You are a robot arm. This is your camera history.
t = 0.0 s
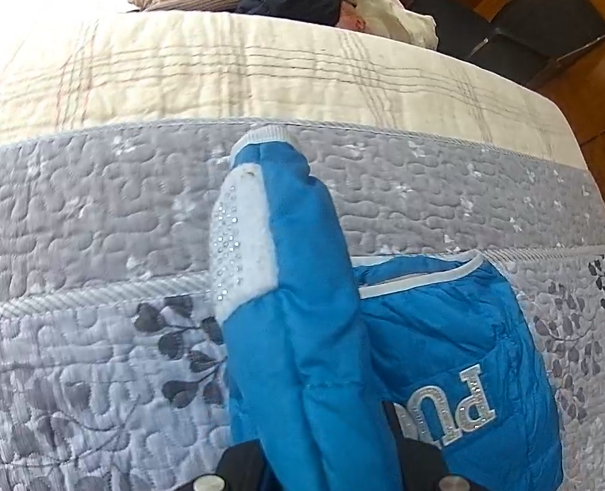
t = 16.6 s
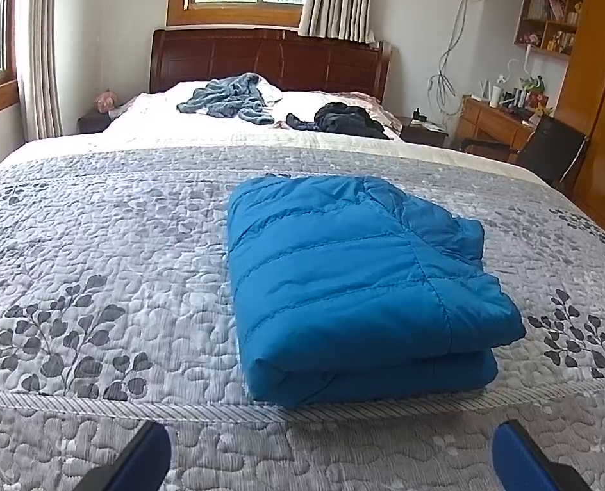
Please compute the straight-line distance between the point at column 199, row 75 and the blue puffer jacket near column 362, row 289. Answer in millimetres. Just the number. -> 2923
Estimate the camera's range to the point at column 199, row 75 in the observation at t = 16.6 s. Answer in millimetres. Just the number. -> 2749
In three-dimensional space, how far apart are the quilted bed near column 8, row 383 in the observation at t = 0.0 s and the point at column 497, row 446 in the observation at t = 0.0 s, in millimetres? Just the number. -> 410
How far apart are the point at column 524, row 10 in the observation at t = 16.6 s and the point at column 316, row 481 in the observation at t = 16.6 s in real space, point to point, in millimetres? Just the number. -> 3728
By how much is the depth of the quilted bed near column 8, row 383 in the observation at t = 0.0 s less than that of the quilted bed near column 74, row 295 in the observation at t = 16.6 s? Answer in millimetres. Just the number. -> 150
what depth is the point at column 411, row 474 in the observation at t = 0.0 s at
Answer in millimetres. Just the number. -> 80
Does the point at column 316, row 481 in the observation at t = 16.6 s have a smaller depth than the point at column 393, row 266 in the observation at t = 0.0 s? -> yes
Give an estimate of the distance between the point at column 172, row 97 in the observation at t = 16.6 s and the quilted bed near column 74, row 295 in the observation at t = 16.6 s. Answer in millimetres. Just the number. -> 2451
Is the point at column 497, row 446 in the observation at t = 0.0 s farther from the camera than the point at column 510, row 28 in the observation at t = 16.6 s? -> no
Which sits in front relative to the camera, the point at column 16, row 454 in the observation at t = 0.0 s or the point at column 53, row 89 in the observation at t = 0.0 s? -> point at column 16, row 454 in the observation at t = 0.0 s
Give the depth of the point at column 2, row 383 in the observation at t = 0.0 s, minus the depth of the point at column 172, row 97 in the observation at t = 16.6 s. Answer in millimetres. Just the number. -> -2256
